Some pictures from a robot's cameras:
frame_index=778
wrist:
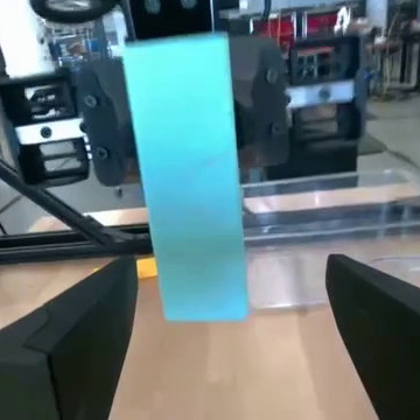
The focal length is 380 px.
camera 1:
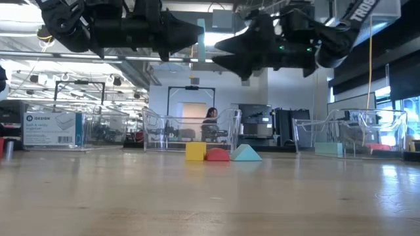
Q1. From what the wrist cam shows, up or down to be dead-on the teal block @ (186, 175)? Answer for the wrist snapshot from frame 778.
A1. up

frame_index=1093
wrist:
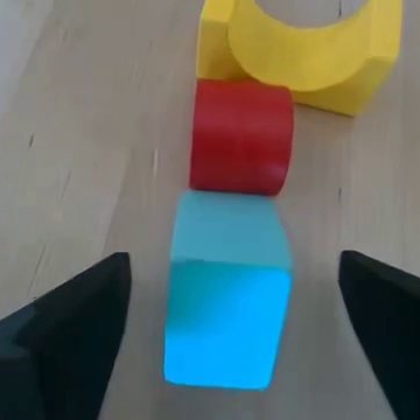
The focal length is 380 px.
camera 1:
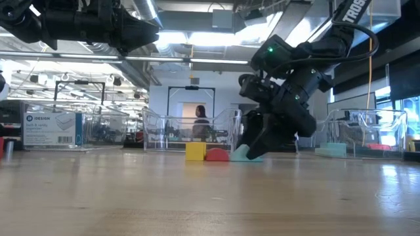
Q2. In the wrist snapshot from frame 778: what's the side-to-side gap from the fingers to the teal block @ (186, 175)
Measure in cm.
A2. left by 1.5

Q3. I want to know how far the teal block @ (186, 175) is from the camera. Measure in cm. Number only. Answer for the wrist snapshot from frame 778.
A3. 11.3

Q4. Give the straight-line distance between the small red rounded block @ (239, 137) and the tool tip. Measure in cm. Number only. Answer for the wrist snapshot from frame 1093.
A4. 3.8

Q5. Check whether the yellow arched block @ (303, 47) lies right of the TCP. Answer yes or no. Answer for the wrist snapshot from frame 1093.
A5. Yes

